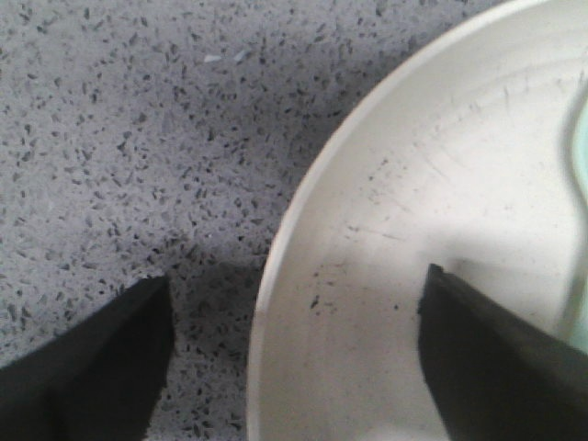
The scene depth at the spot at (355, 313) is 0.131 metres.
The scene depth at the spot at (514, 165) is 0.131 metres.
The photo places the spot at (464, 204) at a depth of 0.131 metres.
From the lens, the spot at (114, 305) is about 0.093 metres away.
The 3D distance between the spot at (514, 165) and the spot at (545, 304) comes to 0.041 metres.
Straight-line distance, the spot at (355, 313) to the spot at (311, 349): 0.016 metres.
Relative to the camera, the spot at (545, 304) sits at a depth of 0.131 metres.
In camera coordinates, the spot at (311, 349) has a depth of 0.130 metres.
